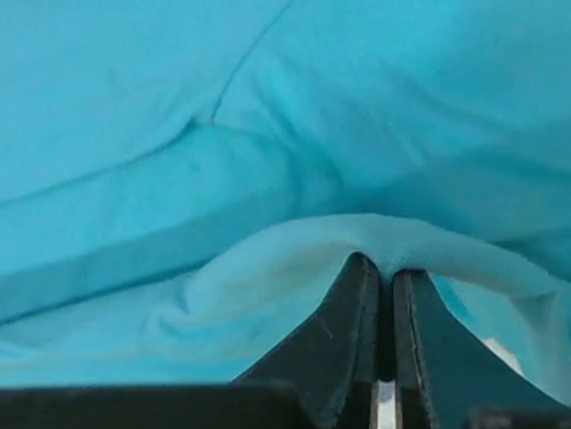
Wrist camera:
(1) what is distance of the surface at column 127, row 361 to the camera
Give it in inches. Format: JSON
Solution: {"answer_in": 12.3}
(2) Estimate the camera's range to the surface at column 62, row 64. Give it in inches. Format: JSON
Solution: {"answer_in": 12.1}
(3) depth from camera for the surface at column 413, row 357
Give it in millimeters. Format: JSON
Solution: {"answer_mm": 88}
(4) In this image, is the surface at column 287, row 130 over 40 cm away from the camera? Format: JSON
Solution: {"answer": false}
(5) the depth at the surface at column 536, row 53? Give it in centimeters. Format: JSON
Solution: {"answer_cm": 24.9}
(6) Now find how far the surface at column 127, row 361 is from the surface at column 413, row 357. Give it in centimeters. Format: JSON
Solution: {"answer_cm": 24.4}
